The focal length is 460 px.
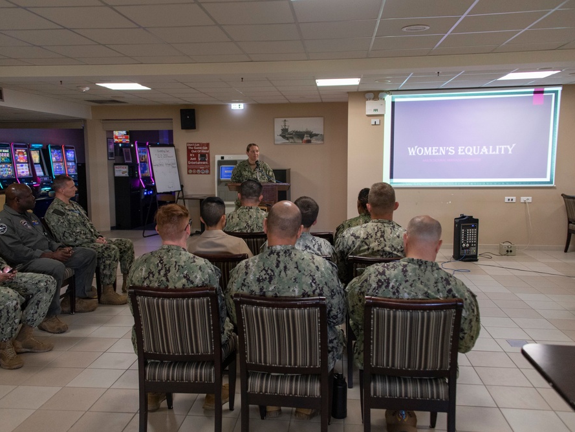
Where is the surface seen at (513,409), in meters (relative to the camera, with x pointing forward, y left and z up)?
(2.81, -1.38, -1.18)

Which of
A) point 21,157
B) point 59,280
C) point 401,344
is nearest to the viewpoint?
point 401,344

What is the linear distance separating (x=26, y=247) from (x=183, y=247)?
2.37m

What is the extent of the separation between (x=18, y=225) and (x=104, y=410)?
213cm

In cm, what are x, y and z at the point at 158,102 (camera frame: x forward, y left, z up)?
(878, 251, 219)

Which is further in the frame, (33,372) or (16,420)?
(33,372)

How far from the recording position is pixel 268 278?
2262 mm

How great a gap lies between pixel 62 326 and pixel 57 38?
277cm

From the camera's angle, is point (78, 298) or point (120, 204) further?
point (120, 204)

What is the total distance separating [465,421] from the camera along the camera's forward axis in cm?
267

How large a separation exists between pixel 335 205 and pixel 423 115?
2.53 m

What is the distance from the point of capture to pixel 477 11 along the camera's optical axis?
12.5ft

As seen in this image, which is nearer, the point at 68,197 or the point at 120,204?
the point at 68,197

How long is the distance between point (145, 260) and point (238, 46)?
317 centimetres

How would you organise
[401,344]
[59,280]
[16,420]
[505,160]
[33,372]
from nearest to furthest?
[401,344], [16,420], [33,372], [59,280], [505,160]

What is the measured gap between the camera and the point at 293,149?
30.1ft

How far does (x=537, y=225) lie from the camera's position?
25.2ft

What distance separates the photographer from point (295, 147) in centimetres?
918

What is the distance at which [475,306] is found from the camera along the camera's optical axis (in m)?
2.21

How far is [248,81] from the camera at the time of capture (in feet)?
20.8

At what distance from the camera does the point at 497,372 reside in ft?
10.8

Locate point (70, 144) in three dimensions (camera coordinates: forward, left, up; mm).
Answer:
(13160, 6320, 2075)

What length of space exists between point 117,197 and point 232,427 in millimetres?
8231
